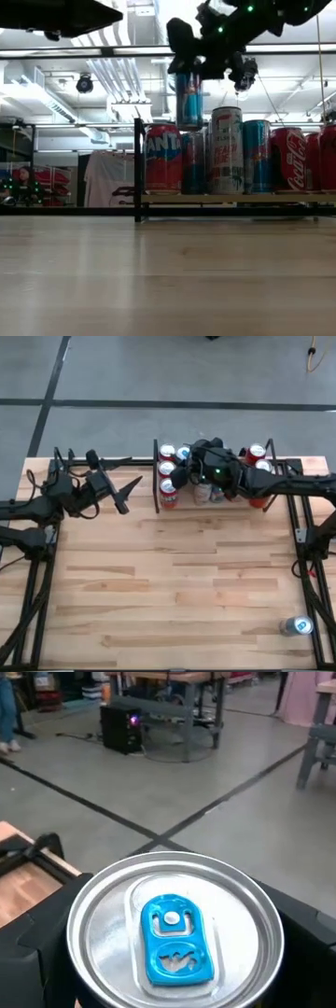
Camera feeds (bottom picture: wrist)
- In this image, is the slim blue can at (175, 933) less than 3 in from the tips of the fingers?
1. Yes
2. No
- 1
